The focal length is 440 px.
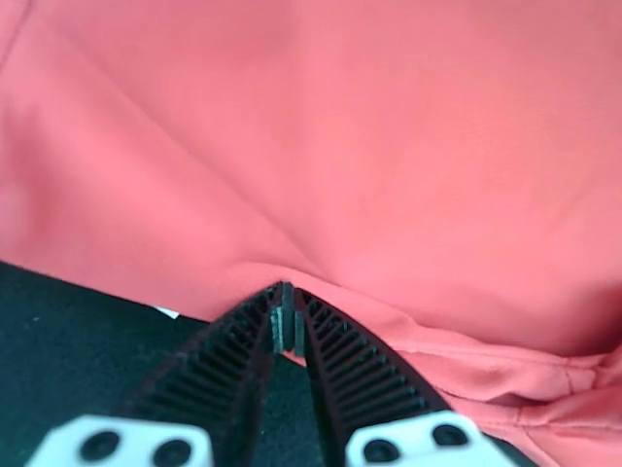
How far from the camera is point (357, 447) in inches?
2.97

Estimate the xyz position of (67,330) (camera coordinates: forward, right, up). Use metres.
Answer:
(0.142, -0.082, -0.031)

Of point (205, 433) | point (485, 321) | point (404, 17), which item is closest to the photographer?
point (205, 433)

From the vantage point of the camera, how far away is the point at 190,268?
13.9cm

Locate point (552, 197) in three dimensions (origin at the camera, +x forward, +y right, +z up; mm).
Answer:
(132, 69, 11)

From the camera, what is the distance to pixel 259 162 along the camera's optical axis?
12.8 centimetres

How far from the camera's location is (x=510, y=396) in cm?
14.7

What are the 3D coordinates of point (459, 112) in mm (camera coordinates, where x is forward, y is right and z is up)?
(124, 39, 34)

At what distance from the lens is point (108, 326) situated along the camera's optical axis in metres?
0.143

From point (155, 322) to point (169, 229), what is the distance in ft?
0.109

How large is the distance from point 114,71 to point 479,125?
10.2cm

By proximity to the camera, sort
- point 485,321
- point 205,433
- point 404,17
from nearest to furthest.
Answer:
point 205,433 < point 404,17 < point 485,321

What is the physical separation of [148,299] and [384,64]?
0.102 meters

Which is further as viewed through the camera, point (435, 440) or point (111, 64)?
point (111, 64)

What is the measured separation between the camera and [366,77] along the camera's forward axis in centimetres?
12.1

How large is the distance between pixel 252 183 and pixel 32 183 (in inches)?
2.46

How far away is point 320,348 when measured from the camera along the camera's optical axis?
0.339 feet

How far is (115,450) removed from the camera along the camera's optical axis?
71mm

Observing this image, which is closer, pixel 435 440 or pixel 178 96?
pixel 435 440

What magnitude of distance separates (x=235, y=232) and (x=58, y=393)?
0.271 ft

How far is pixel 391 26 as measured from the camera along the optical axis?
116 mm

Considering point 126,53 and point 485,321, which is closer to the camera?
point 126,53

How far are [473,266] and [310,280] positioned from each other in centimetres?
5.3
